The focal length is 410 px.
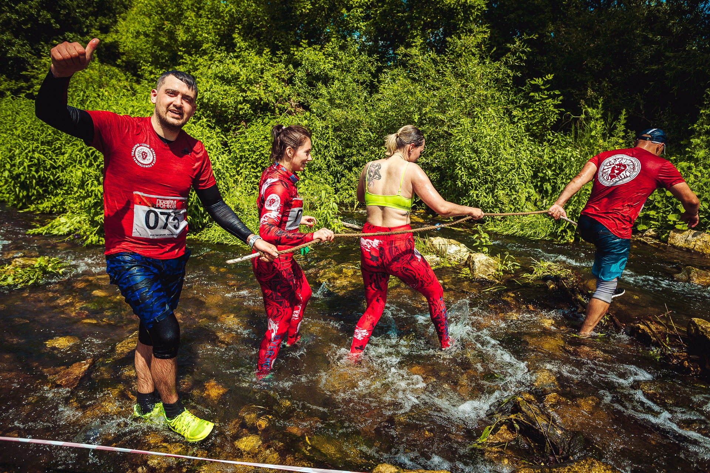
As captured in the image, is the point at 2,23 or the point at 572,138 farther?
the point at 2,23

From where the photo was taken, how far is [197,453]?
2.73m

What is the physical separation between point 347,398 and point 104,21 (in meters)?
34.6

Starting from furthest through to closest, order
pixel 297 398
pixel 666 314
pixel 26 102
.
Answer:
pixel 26 102, pixel 666 314, pixel 297 398

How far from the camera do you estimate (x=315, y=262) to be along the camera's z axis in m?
7.11

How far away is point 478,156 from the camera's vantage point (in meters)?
9.08

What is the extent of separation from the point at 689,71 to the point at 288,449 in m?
13.9

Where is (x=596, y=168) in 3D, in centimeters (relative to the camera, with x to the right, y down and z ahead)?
(257, -72, 440)

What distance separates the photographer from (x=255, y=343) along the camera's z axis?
14.5 ft

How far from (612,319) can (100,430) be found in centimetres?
524

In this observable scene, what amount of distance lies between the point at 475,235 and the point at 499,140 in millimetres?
3259

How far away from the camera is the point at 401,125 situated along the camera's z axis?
10945 mm

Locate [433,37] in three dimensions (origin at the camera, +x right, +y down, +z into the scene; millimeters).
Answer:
(3225, -8157, 16938)

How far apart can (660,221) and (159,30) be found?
23.0 meters

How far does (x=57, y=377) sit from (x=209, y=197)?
7.35 feet

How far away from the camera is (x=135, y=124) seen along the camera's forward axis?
2.49 metres

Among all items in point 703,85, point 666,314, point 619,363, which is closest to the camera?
point 619,363

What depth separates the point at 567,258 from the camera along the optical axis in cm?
739

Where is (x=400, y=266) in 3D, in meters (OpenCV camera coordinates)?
(0.40, 0.26, 3.63)

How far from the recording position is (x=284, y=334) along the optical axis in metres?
3.72

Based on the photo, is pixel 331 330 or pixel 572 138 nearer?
pixel 331 330

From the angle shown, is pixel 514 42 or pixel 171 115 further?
pixel 514 42

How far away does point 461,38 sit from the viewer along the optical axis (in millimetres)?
12867
